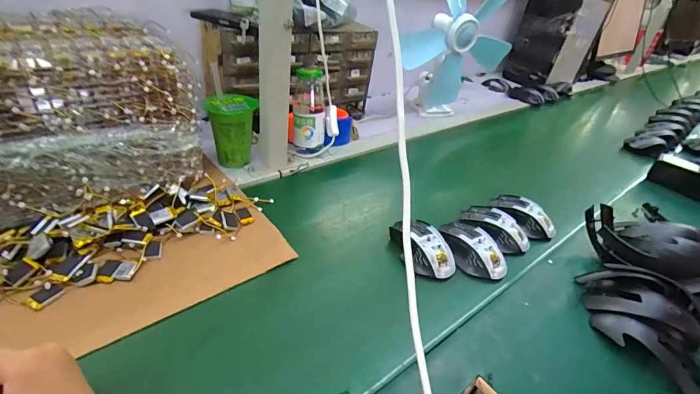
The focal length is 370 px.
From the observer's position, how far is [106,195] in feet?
1.802

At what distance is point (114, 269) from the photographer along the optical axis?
469 millimetres

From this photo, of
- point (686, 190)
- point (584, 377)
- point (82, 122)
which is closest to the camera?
point (584, 377)

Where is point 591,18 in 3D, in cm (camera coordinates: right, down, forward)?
(92.5, -68.5, 142.2)

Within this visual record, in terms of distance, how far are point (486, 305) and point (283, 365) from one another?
27.6 centimetres

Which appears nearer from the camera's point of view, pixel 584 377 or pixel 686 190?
pixel 584 377

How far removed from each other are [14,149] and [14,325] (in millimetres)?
213

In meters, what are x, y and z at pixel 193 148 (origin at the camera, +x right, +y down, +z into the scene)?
(-0.258, -0.079, 0.611)

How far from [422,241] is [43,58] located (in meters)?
0.537

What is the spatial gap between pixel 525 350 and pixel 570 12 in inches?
54.20

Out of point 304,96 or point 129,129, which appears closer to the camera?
point 129,129

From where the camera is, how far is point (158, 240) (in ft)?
1.720

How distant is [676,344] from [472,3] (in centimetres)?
79.5

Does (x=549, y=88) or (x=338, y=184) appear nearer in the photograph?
(x=338, y=184)

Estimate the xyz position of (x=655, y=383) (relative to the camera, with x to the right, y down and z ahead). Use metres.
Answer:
(0.349, 0.212, 0.424)

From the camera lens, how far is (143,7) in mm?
677

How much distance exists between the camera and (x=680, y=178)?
85.6 centimetres

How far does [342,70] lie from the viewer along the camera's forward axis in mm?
855

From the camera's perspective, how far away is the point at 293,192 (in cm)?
67.9

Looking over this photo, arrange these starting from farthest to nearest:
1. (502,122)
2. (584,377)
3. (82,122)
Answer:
(502,122) > (82,122) > (584,377)

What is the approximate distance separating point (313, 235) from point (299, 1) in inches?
17.19

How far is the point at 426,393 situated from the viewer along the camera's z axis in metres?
0.351

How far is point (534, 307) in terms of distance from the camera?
0.502 metres
